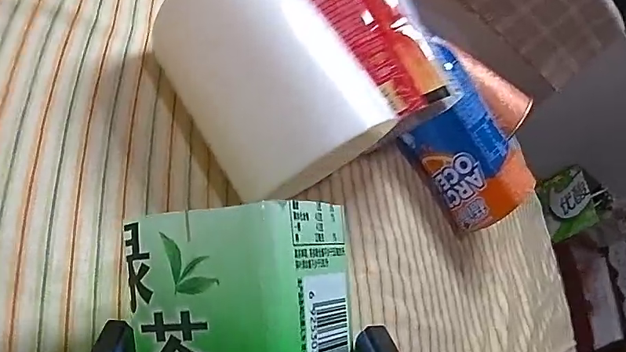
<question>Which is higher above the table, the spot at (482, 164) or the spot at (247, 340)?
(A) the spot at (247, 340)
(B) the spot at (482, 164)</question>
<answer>(A) the spot at (247, 340)</answer>
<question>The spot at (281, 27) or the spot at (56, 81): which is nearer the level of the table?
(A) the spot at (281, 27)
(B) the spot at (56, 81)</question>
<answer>(B) the spot at (56, 81)</answer>
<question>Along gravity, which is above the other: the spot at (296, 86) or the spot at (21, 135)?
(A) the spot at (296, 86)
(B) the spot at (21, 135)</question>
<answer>(A) the spot at (296, 86)</answer>
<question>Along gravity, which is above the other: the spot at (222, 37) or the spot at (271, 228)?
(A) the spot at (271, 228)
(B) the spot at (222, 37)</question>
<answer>(A) the spot at (271, 228)</answer>
